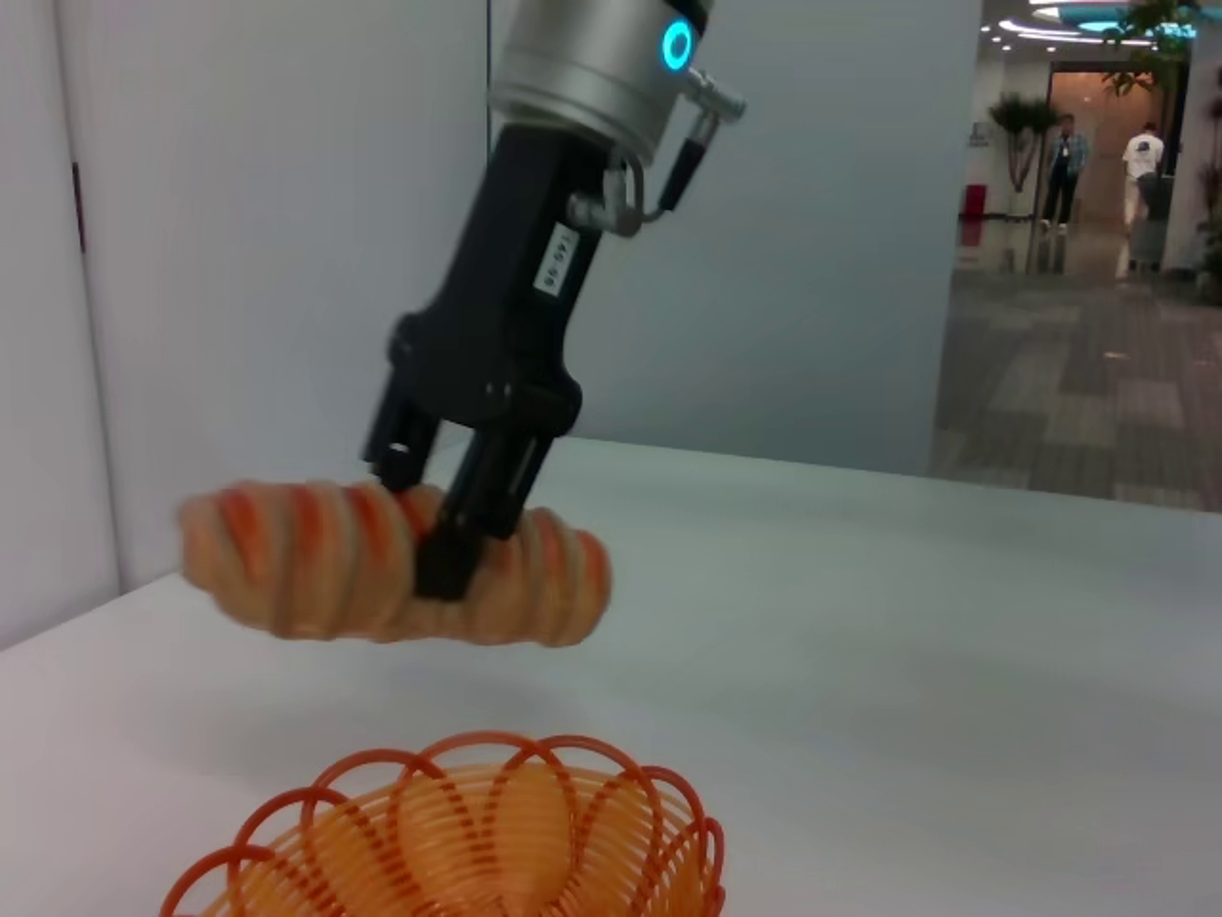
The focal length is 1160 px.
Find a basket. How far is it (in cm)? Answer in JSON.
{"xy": [531, 831], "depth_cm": 35.4}
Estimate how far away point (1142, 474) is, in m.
2.389
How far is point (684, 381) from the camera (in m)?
0.936
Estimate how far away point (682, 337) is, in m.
0.927
